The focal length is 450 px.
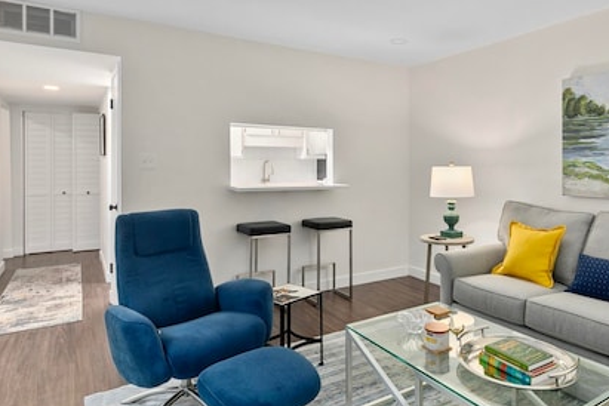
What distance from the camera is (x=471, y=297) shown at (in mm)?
3072

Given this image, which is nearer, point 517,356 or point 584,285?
point 517,356

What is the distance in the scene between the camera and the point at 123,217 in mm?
2762

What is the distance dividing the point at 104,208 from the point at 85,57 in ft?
9.87

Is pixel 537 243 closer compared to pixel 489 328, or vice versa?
pixel 489 328

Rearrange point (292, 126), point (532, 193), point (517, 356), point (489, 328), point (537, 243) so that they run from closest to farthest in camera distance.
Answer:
point (517, 356), point (489, 328), point (537, 243), point (532, 193), point (292, 126)

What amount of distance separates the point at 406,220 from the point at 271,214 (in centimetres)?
167

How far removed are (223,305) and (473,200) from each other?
2.66 m

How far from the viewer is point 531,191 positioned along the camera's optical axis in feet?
12.0

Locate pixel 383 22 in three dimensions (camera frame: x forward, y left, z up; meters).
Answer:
(3.49, -0.64, 1.47)

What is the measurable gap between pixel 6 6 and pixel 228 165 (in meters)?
1.92

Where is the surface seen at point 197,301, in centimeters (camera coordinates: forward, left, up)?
(281, 60, -56)

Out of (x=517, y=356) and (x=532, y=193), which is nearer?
(x=517, y=356)

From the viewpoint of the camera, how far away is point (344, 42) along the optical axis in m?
4.10

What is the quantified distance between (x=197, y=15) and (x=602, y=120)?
10.4ft

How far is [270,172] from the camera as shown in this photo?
180 inches

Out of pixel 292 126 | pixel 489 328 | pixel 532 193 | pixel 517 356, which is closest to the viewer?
pixel 517 356

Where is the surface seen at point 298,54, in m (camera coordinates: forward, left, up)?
(4.41, 0.05, 1.49)

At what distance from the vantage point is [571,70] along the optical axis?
10.7 ft

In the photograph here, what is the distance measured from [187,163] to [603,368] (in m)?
3.30

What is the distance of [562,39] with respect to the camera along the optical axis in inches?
130

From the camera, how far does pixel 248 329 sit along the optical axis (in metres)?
2.51

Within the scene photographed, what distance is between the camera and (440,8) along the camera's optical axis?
3.10m
